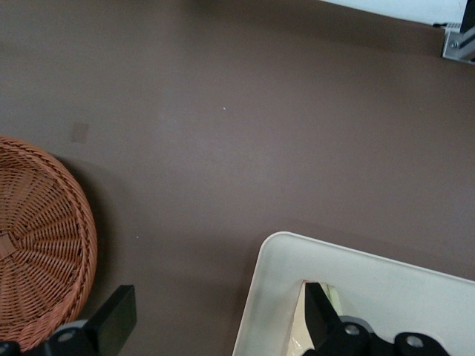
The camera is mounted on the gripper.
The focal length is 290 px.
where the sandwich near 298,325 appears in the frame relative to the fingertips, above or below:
below
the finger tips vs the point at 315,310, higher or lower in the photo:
higher
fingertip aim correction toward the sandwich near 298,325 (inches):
4 right and 7 down
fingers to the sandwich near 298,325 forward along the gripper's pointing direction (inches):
8
